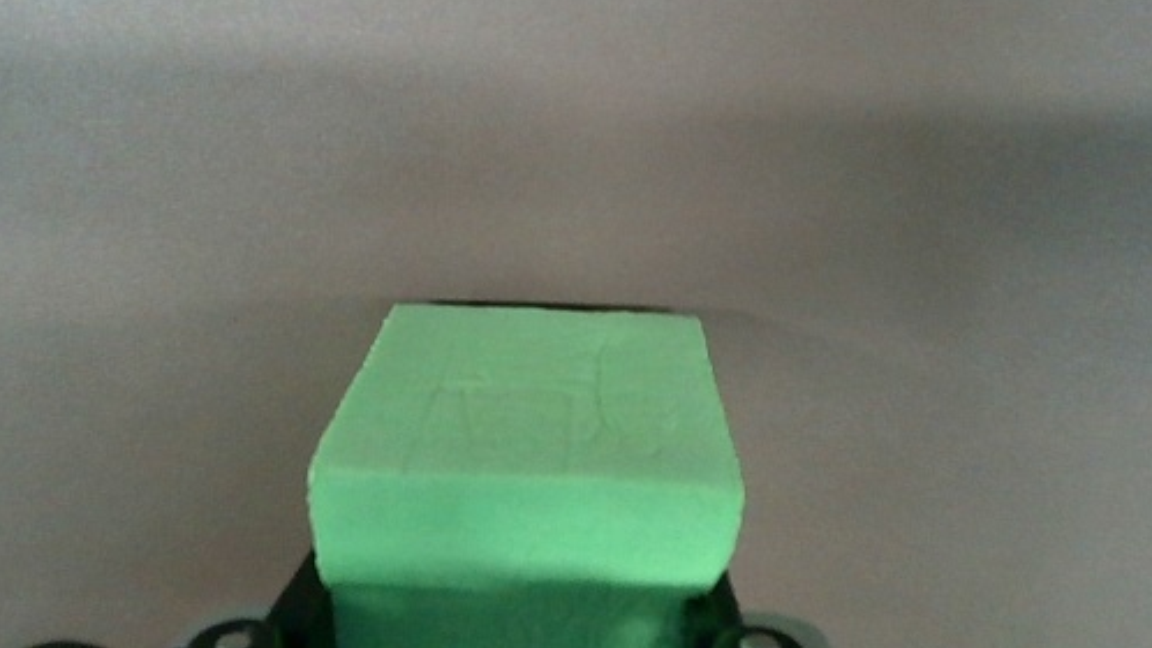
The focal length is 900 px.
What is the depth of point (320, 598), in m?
0.129
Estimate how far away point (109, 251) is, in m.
0.178
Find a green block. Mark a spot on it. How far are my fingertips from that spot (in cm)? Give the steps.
Where the fingertips would meet: pixel (520, 594), depth ≈ 16.4 cm
Green block: pixel (526, 489), depth ≈ 11.7 cm
Forward = object depth - fingertip depth = 11.7 - 16.4 = -4.7 cm
Right of the fingertips ≈ 0.4 cm
Down from the fingertips ≈ -3.2 cm
Distance = sqrt(forward^2 + right^2 + down^2) = sqrt((-4.7)^2 + 0.4^2 + (-3.2)^2) = 5.7 cm
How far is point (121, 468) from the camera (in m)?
0.192
